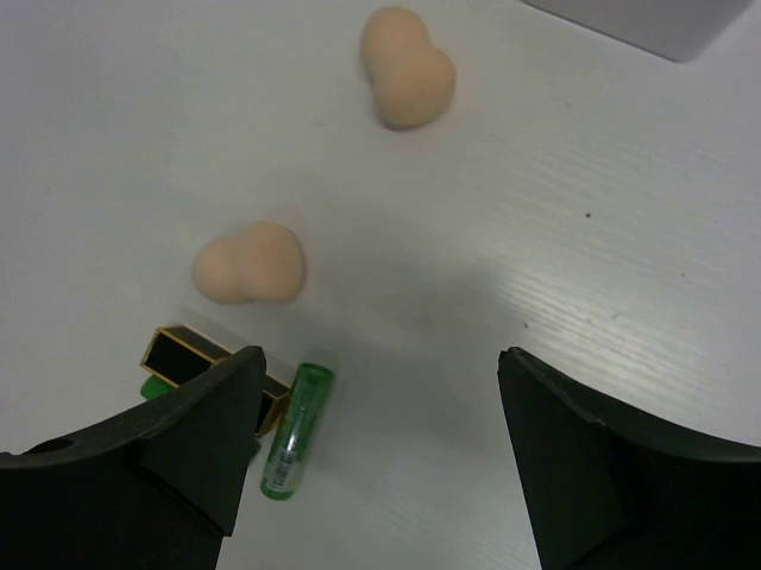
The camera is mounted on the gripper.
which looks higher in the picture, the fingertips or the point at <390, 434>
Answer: the fingertips
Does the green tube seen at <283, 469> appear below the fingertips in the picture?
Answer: yes
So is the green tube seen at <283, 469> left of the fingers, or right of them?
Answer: left
